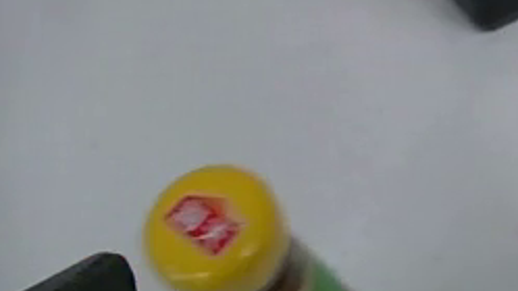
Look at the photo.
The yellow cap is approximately 3.2 centimeters in width.
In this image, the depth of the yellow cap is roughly 19.6 centimeters.
